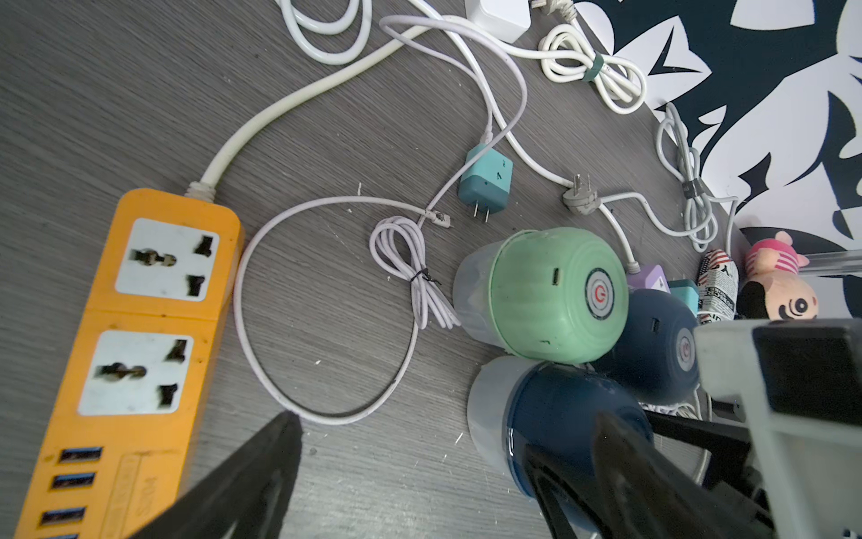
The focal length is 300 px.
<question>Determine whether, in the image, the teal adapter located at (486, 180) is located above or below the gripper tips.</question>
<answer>The teal adapter located at (486, 180) appears above the gripper tips in the image.</answer>
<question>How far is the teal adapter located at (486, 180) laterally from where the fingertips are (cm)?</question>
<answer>It's 4.0 centimetres right.</answer>
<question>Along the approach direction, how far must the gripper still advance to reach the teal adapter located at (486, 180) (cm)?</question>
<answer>Close to 19.4 centimetres.</answer>
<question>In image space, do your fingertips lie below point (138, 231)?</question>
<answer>Yes.</answer>
